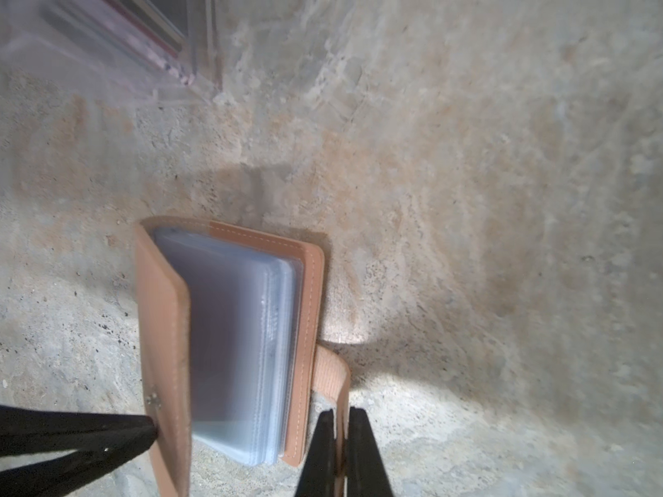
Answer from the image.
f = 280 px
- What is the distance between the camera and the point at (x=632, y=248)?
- 0.079 meters
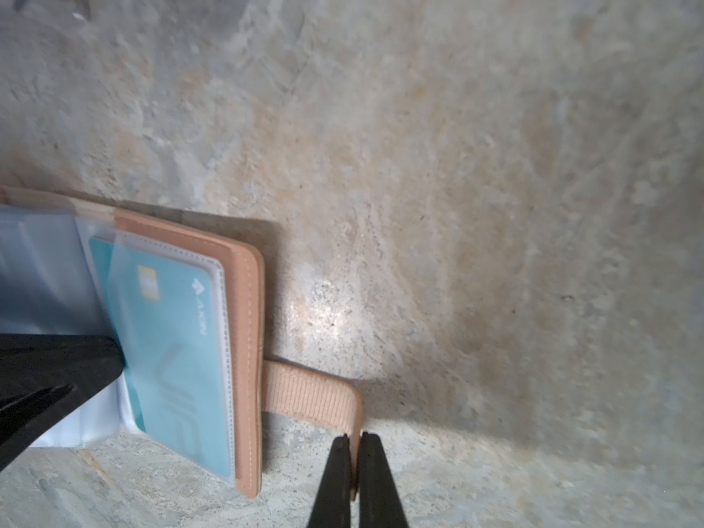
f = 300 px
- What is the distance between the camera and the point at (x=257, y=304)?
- 0.098 meters
